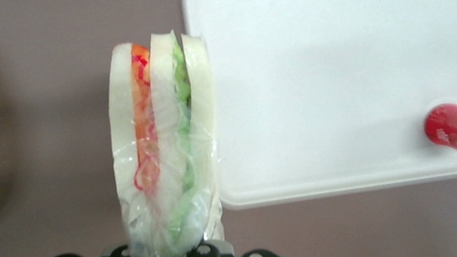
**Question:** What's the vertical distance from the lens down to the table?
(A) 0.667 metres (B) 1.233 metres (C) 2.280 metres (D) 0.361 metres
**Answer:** D

